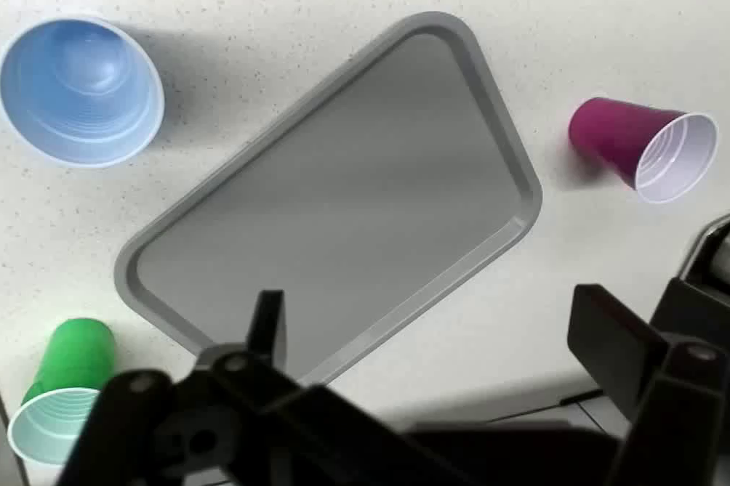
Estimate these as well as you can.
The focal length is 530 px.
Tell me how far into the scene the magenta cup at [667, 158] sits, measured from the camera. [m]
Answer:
Maybe 0.546 meters.
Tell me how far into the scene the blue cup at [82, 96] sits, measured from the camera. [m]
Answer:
Maybe 0.416 meters.
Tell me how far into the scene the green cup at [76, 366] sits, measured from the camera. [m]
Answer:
Maybe 0.454 meters.
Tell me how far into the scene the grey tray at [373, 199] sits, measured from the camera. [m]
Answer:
Maybe 0.557 meters.
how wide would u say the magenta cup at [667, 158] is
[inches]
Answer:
I'd put it at 3.2 inches.
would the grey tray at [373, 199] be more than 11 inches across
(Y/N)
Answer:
Y
